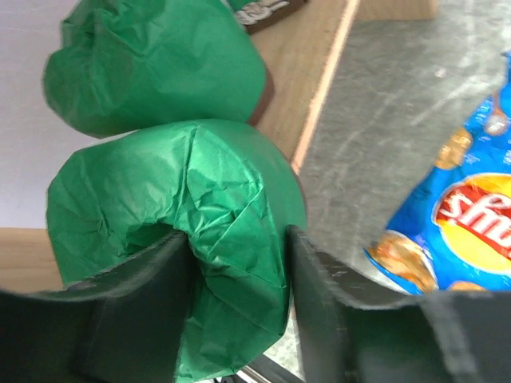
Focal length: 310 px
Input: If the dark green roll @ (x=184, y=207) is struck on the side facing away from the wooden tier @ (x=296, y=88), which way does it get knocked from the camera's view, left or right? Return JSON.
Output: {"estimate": "right"}
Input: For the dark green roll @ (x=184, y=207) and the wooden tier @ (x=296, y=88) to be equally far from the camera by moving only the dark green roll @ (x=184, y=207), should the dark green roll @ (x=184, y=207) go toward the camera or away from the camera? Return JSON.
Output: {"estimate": "away from the camera"}
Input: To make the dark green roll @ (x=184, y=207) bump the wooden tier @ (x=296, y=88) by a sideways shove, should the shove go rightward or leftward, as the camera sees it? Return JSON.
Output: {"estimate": "rightward"}
